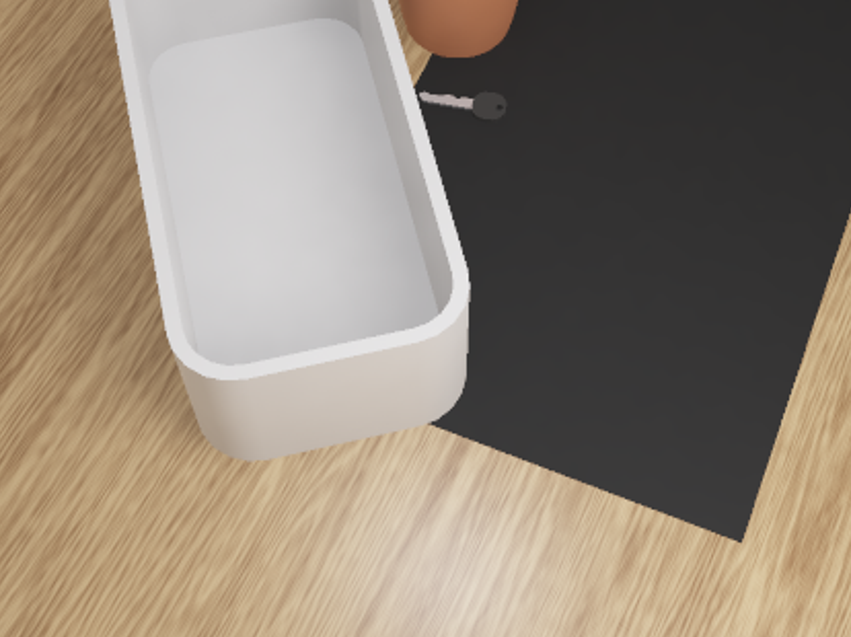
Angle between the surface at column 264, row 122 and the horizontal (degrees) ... 0
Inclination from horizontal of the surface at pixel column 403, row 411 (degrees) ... 90
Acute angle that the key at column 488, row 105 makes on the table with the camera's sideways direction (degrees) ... 12
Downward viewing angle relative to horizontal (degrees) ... 61
